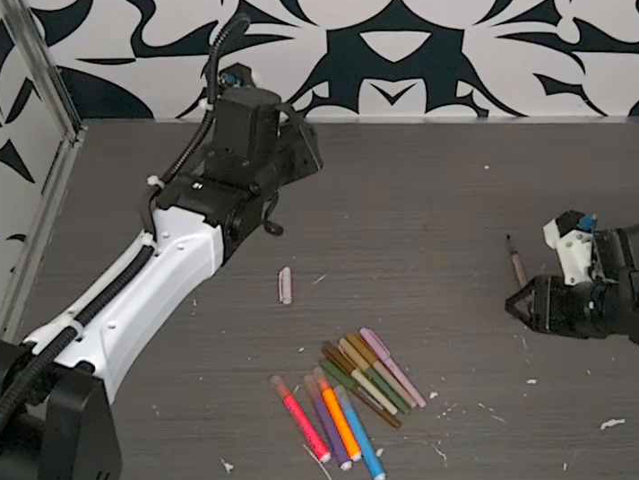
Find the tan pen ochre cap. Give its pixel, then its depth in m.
(349, 336), 0.955 m
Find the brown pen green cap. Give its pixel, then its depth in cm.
(342, 379), 91.5 cm
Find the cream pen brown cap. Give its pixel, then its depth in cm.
(329, 349), 94.3 cm
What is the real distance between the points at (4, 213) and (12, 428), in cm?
63.8
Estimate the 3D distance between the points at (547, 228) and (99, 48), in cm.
80.2
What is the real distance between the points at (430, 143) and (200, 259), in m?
0.75
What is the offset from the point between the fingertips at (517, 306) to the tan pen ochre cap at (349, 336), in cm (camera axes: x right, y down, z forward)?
-21.7, 5.6, 8.5
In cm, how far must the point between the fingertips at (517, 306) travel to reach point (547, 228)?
11.1
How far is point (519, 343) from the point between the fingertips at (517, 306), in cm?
11.3
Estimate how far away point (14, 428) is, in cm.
47.0
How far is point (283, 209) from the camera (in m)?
0.77
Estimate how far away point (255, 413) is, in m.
0.89
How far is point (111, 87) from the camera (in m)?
1.21
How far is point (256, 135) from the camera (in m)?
0.66
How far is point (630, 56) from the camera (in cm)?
117.9
